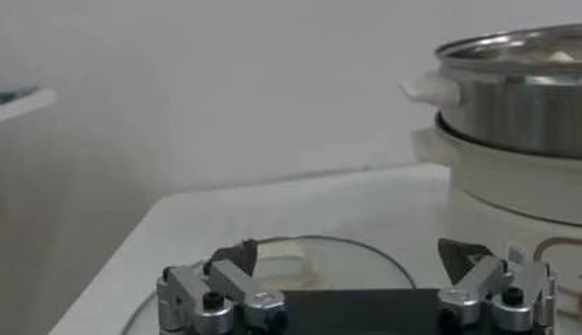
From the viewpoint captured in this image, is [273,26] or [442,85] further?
[273,26]

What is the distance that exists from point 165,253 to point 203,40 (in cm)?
33.5

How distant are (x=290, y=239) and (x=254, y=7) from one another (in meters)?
0.365

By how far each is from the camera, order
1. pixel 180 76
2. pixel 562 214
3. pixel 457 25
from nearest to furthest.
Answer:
pixel 562 214
pixel 457 25
pixel 180 76

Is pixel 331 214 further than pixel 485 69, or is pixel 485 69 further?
pixel 331 214

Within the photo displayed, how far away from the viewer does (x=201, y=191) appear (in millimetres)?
788

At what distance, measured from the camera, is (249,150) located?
0.778 m

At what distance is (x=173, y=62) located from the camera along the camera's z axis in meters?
0.735

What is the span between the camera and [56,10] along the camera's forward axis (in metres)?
0.719

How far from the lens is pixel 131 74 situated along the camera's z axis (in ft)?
2.450

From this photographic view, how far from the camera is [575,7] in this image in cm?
66.7

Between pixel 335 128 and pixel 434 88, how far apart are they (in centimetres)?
36.1

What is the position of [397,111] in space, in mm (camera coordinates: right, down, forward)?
(179, -93, 740)

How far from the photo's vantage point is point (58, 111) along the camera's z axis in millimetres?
775

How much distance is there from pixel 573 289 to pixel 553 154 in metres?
0.114

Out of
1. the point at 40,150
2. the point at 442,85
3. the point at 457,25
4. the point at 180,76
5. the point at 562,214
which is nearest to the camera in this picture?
the point at 562,214

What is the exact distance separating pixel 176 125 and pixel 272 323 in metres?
0.649

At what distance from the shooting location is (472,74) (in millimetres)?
361

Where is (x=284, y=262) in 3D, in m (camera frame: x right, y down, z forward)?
(-0.005, 0.088, 0.425)

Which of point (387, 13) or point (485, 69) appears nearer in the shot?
point (485, 69)

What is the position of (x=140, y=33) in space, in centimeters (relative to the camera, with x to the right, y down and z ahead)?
(-23.7, -21.3, 72.3)

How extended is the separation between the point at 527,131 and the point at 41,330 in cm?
95.1

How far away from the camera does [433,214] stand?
586mm
